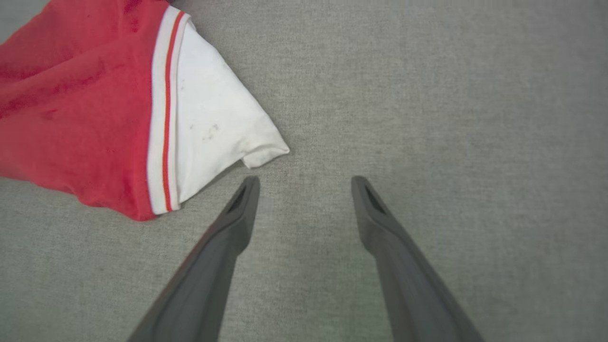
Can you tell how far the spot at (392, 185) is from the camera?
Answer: 143 millimetres
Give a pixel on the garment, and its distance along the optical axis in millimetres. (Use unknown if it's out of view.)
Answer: (71, 95), 162 millimetres
